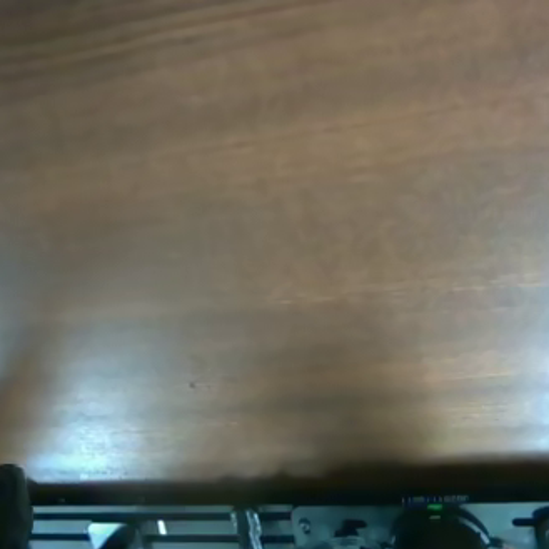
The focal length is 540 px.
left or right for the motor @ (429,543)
right
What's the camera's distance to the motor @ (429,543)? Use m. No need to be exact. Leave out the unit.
0.34
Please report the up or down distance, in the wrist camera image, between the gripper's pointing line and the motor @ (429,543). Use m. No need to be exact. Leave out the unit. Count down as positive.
0.21
